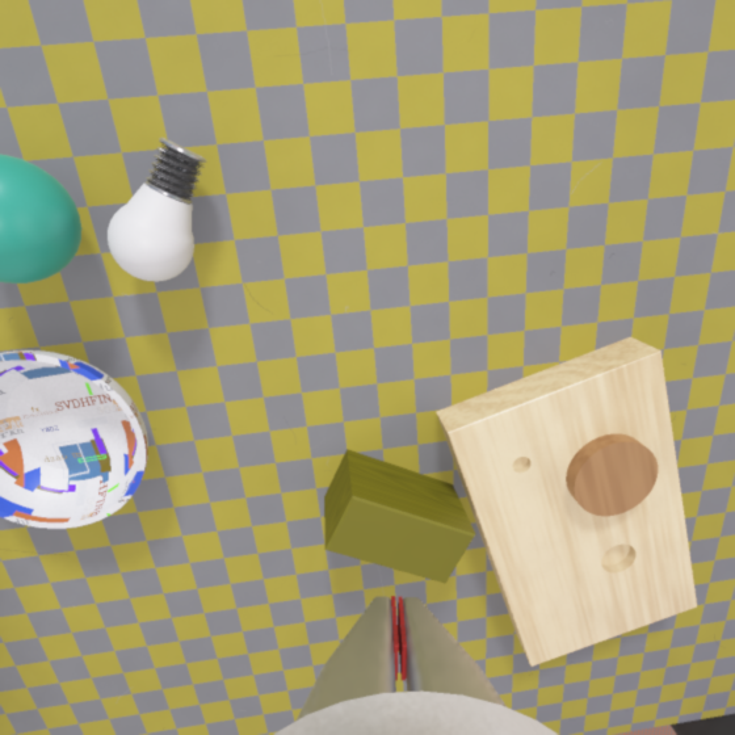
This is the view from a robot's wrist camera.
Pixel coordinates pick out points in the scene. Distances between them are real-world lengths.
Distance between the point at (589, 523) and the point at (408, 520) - 10 centimeters
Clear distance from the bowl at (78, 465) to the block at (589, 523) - 13 centimeters
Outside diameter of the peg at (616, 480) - 4 centimeters
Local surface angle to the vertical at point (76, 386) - 90°
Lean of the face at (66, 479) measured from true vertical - 47°
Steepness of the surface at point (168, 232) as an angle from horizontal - 42°
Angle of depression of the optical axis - 69°
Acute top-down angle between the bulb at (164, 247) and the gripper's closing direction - 64°
